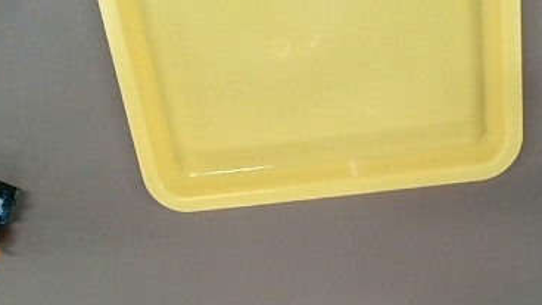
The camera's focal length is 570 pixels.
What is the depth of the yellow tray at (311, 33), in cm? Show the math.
Actual span ≈ 33.2 cm
Opposite edges: (113, 66), (519, 3)
Span in the image = √((519 - 113)² + (66 - 3)²) = 411 px
Distance = focal length · actual span / span in the image = 570 · 33.2 / 411 = 46.0 cm
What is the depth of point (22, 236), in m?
0.572
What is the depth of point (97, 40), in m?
0.499
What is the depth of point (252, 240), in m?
0.560
